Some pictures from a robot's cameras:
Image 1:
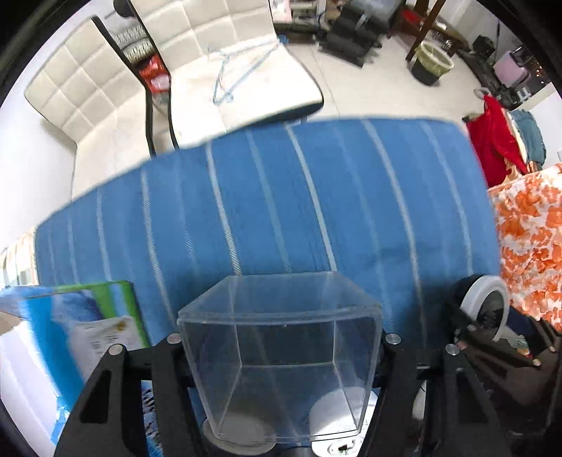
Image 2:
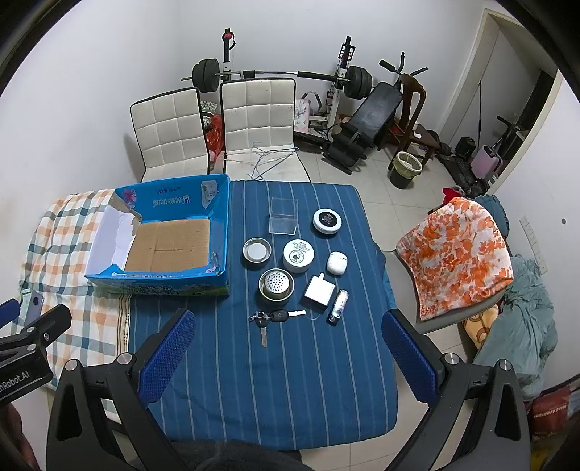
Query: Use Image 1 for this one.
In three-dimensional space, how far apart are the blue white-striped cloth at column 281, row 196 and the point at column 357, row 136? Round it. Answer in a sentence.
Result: That's roughly 9 centimeters.
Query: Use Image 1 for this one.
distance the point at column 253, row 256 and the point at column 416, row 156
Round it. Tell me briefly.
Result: 19 centimeters or so.
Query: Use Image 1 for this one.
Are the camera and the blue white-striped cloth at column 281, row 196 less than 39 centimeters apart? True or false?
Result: True.
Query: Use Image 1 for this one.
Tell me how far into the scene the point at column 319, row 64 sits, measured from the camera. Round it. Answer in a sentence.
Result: The camera is 95 centimeters from the point at column 319, row 64.
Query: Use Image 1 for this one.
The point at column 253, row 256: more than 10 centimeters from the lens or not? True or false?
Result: True.
